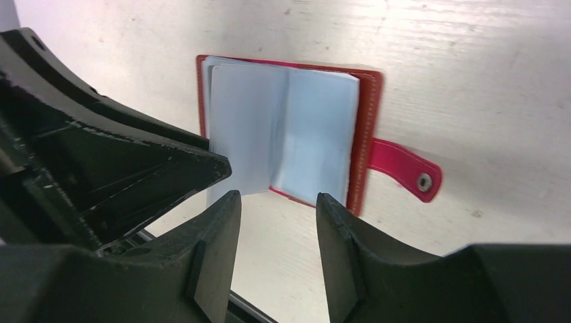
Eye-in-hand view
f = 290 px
Input: depth from camera for point <198, 147>
A: 6.5 cm
B: 18.3 cm
C: 10.9 cm
Output: B
Input: depth from camera for point <273, 138>
A: 36.8 cm
B: 21.3 cm
Output: B
Input: depth from camera for point <231, 108>
A: 18.0 cm
B: 9.1 cm
Output: A
Input: depth from camera for point <405, 186>
A: 26.5 cm
B: 11.6 cm
C: 17.5 cm
D: 40.2 cm
Output: C
